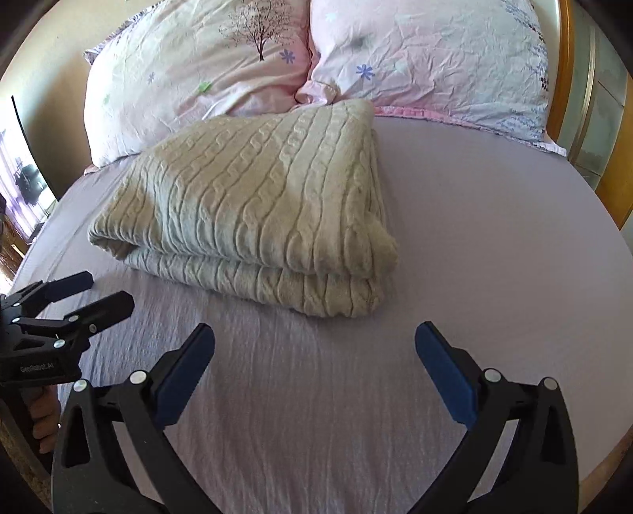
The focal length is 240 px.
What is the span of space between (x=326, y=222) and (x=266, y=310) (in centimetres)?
6.6

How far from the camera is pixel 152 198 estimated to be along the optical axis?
14.1 centimetres

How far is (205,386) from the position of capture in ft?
0.365

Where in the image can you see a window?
(23, 182)

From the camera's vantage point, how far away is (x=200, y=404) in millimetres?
105

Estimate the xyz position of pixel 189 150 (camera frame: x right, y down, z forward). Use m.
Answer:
(-0.094, -0.081, 0.151)

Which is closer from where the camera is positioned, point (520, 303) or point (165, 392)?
point (165, 392)

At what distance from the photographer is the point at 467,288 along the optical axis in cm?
13.3

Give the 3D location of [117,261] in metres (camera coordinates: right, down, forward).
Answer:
(-0.194, 0.002, 0.180)

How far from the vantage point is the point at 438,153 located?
23.6 centimetres

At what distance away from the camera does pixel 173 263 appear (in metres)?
0.146

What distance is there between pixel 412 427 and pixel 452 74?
390 millimetres

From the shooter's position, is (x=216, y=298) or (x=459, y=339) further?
(x=216, y=298)

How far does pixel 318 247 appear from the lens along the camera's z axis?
10.2cm

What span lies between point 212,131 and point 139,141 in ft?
1.010

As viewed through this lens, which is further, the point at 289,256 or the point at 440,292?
the point at 440,292

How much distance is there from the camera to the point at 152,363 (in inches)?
4.70

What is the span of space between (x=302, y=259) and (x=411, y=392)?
0.279 ft
